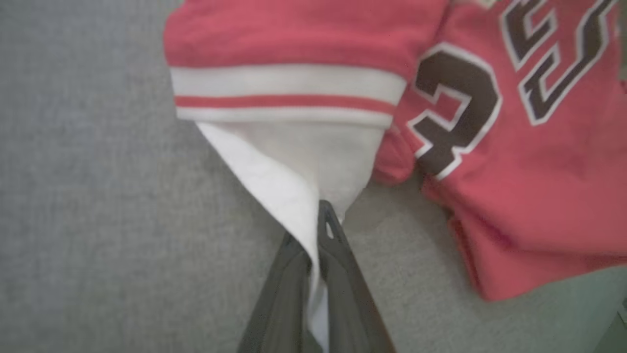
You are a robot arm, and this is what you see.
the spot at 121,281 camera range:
0.074m
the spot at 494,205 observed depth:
0.101m
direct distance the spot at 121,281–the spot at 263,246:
0.047m
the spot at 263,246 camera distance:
0.094m
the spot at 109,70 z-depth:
0.099m
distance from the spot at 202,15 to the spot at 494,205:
0.131m
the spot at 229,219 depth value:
0.093m
